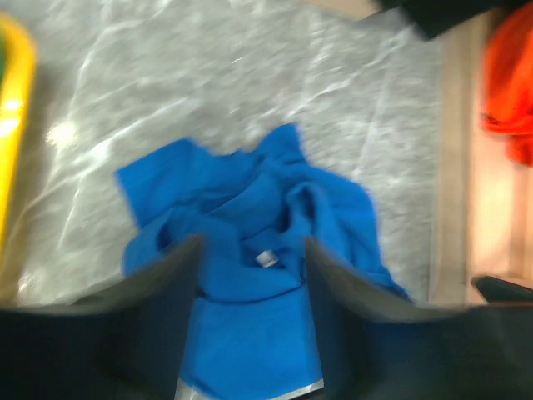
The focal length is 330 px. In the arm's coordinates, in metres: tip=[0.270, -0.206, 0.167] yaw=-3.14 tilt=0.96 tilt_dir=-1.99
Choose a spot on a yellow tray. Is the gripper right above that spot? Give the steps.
Yellow tray: pixel (19, 49)
Spot straight below the gripper: (181, 219)
Error right in the image ≈ -0.097 m
Error up in the image ≈ 0.099 m
Image right, in the arm's axes = (cos(yaw), sin(yaw)) = (cos(-3.14), sin(-3.14)) = (-1.000, -0.002)
Image up, in the arm's axes = (-sin(yaw), cos(yaw)) = (0.002, -1.000)
Move = error right × image right + error up × image up = -0.097 × (-1.000, -0.002) + 0.099 × (0.002, -1.000) = (0.097, -0.099) m
Target = tip + move = (0.270, -0.206) + (0.097, -0.099) = (0.367, -0.305) m
Distance to move = √(0.097² + (-0.099)²) = 0.139 m
Lined up (within 0.02 m)? 0.139 ≥ 0.02, so no
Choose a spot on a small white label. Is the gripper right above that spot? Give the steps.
Small white label: pixel (265, 258)
Spot straight below the gripper: (181, 219)
Error right in the image ≈ 0.087 m
Error up in the image ≈ -0.041 m
Image right, in the arm's axes = (cos(yaw), sin(yaw)) = (cos(-3.14), sin(-3.14)) = (-1.000, -0.002)
Image up, in the arm's axes = (-sin(yaw), cos(yaw)) = (0.002, -1.000)
Move = error right × image right + error up × image up = 0.087 × (-1.000, -0.002) + (-0.041) × (0.002, -1.000) = (-0.087, 0.041) m
Target = tip + move = (0.270, -0.206) + (-0.087, 0.041) = (0.183, -0.165) m
Distance to move = √((-0.087)² + 0.041²) = 0.096 m
Lined up (within 0.02 m)? 0.096 ≥ 0.02, so no
